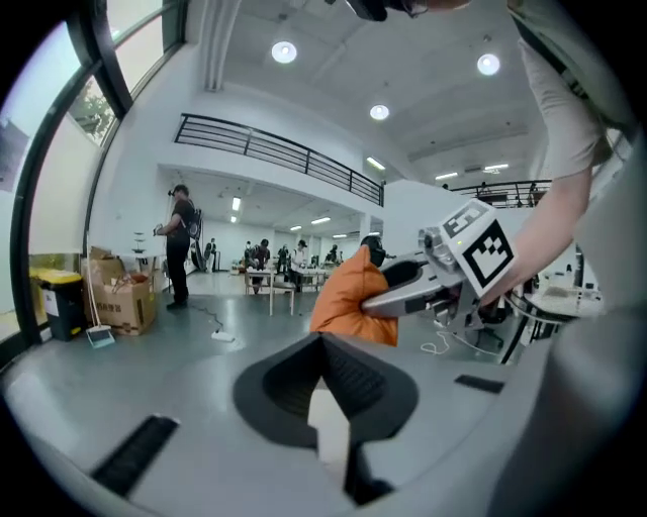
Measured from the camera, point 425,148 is 17 feet away.
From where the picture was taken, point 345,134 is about 14 feet away.
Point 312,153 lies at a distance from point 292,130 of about 3 feet.
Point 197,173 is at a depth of 8 feet.
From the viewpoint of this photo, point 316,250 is 24 feet away.
